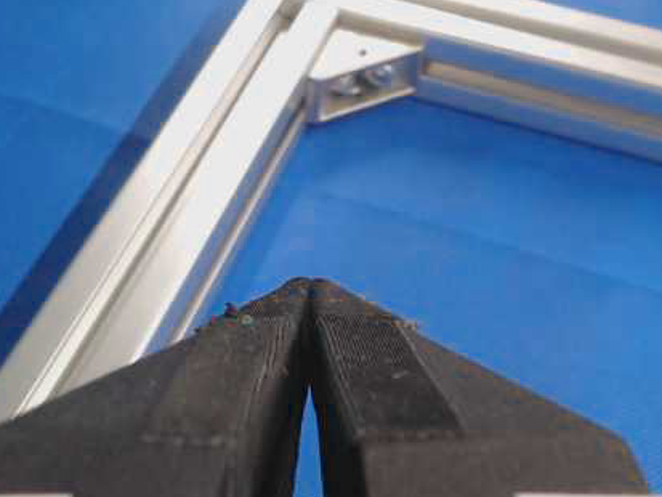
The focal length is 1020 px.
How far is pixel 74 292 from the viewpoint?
9.65 inches

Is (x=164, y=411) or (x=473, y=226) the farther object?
(x=473, y=226)

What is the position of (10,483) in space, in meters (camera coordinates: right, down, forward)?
(-0.023, 0.017, 0.071)

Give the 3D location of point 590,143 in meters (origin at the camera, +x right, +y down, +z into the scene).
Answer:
(0.084, -0.034, 0.335)

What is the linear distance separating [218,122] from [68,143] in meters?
0.053

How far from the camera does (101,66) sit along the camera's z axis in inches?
13.71

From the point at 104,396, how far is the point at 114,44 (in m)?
0.286

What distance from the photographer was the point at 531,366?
0.276 m

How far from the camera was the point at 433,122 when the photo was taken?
33.9cm

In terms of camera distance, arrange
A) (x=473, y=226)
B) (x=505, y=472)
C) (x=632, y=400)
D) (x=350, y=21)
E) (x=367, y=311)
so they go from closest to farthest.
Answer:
(x=505, y=472), (x=367, y=311), (x=632, y=400), (x=473, y=226), (x=350, y=21)

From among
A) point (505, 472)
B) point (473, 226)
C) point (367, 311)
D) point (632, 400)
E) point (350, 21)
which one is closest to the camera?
point (505, 472)

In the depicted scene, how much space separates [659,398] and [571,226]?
62mm

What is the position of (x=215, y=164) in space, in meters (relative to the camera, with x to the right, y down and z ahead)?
(-0.032, -0.024, 0.287)

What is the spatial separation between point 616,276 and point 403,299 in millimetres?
64

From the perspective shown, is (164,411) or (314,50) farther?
(314,50)

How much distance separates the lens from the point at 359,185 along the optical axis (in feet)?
1.044

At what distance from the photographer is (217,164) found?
28.7cm

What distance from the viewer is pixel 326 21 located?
0.333m

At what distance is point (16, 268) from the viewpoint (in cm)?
28.9

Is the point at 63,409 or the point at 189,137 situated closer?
the point at 63,409

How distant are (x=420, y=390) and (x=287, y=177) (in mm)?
229

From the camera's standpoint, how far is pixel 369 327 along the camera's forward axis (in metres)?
0.120

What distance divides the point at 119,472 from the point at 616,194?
0.272 metres
